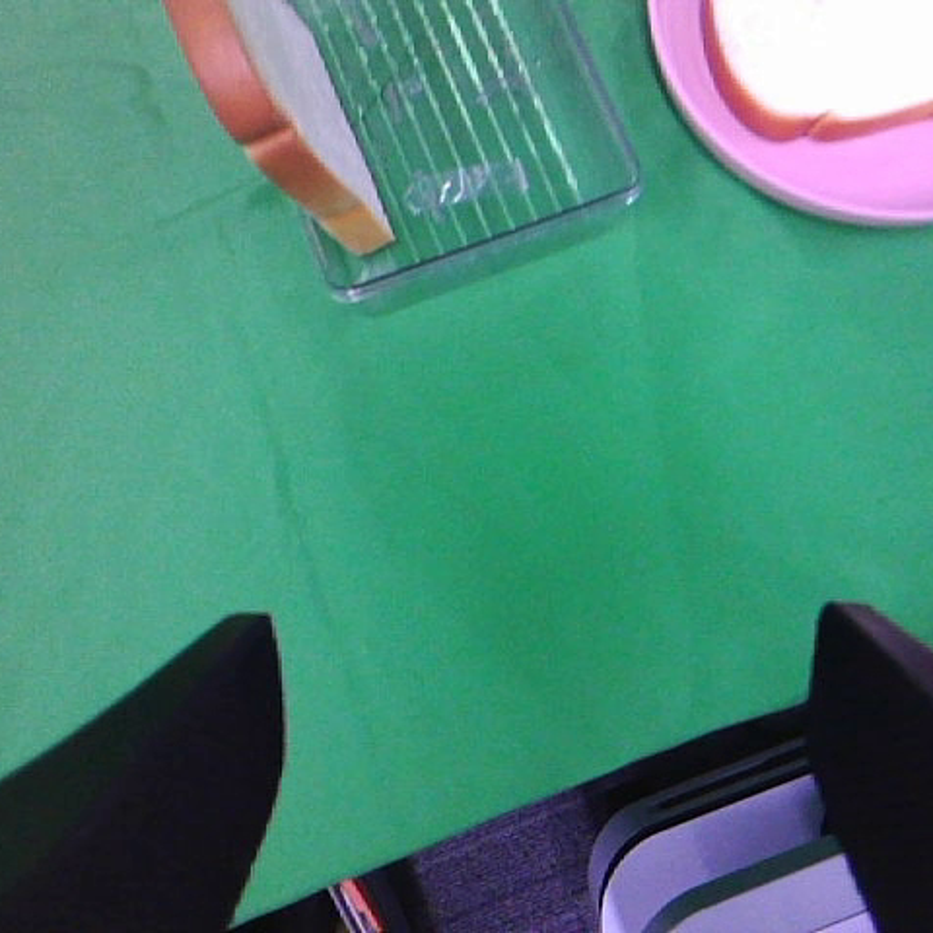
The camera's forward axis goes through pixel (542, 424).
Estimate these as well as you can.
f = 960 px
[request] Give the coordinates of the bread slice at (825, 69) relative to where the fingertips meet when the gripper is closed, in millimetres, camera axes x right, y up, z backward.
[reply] 122, 185, -297
